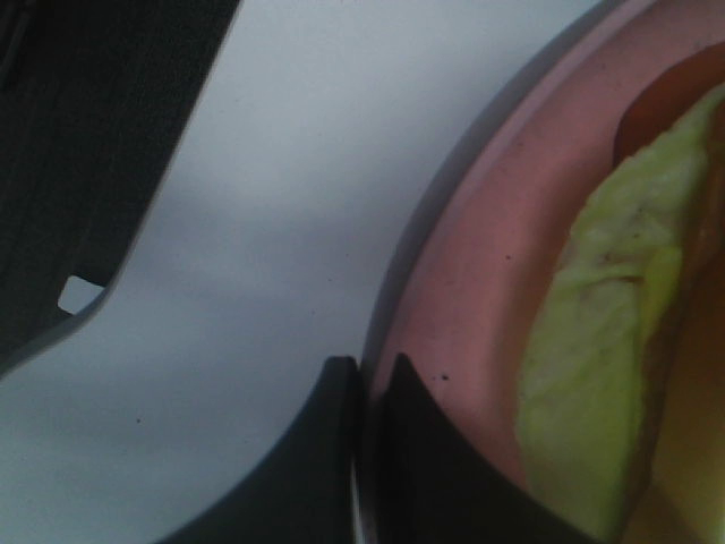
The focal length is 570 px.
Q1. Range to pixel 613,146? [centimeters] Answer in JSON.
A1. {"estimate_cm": 12.1}

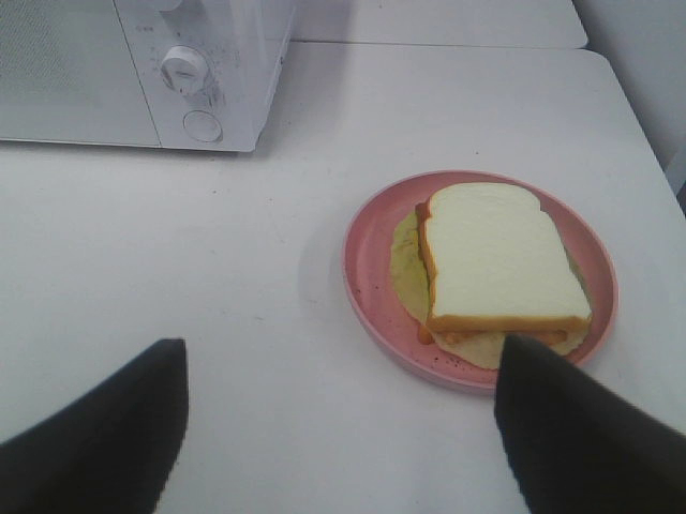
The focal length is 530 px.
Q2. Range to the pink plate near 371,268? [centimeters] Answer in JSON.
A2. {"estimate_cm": 44.1}

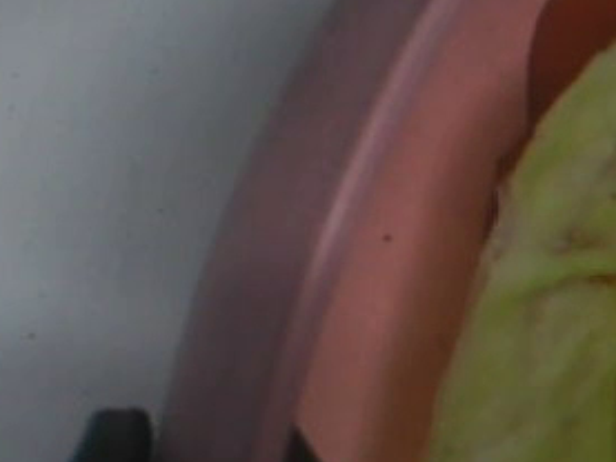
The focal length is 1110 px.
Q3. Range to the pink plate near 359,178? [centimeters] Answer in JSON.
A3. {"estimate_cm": 8.9}

